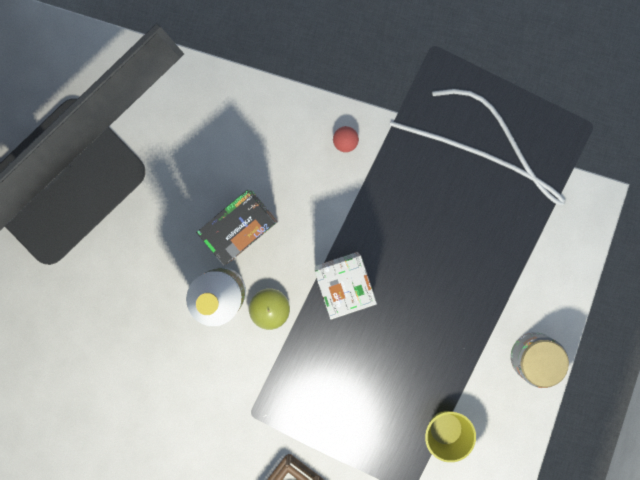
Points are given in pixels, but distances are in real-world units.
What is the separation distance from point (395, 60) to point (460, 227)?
2.278 feet

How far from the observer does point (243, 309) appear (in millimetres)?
2351

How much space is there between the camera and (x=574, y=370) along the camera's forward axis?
297.0cm

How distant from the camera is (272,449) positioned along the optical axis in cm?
235.6

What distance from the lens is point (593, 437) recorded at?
2973mm

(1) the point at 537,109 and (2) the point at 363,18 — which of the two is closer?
(1) the point at 537,109

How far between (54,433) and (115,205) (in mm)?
362

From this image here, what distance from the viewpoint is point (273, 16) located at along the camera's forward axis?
2955 mm

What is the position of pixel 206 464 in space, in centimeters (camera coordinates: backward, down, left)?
(-235.6, 34.4, 17.4)

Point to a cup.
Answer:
(450, 437)

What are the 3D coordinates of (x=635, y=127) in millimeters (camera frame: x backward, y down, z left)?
(-2959, -217, -608)

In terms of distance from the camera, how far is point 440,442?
2.351m

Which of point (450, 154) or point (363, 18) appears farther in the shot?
point (363, 18)

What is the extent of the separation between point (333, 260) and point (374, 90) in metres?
0.715

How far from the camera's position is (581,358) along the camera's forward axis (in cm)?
296.9

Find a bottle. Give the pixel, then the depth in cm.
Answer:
(216,296), 207.3 cm

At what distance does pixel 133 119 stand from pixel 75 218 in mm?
175

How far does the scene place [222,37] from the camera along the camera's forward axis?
295.5cm
